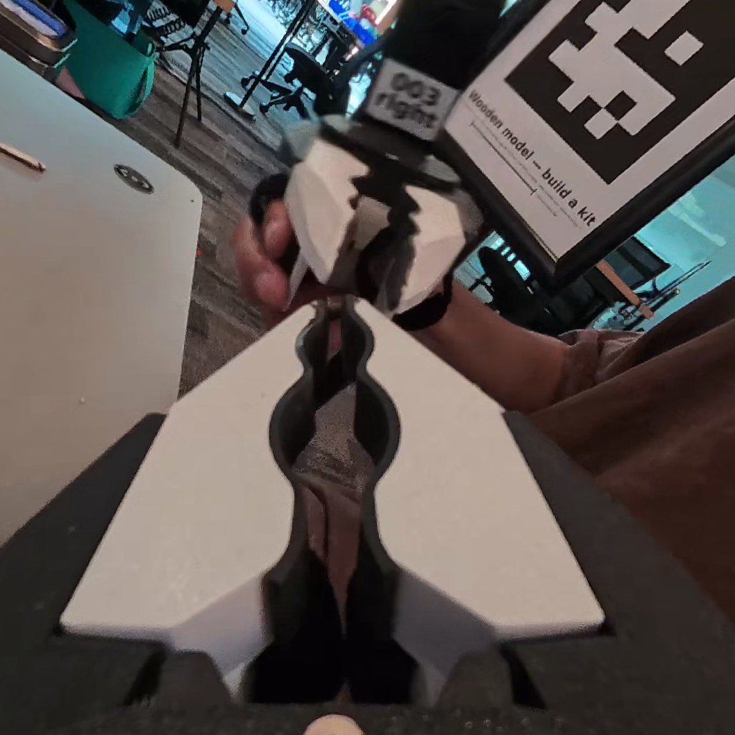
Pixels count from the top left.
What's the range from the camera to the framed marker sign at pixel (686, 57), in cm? 45.1
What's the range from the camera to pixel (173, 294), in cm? 38.5
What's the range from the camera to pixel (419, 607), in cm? 7.0
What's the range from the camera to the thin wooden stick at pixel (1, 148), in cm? 35.1
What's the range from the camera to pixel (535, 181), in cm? 50.7
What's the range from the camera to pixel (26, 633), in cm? 6.1
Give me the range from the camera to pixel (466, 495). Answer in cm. 8.1
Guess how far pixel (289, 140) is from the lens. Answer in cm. 22.4
